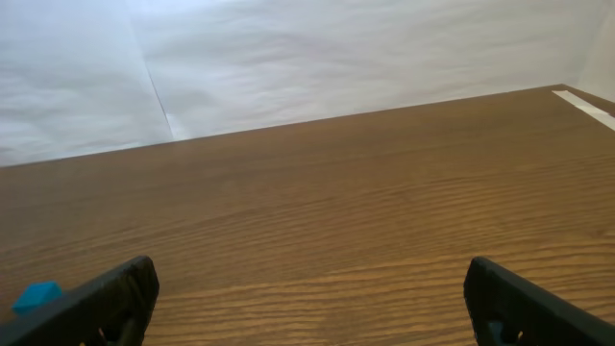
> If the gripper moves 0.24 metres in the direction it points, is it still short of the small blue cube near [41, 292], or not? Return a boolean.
false
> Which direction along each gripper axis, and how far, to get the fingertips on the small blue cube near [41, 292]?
left 261 millimetres, down 170 millimetres, forward 136 millimetres
